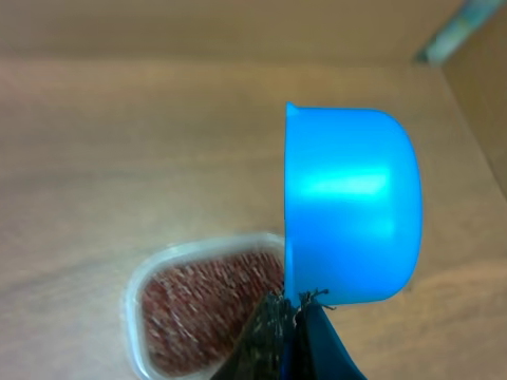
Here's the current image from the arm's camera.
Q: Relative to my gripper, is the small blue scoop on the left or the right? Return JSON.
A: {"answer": "right"}
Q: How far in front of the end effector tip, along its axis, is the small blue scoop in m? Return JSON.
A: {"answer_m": 0.02}
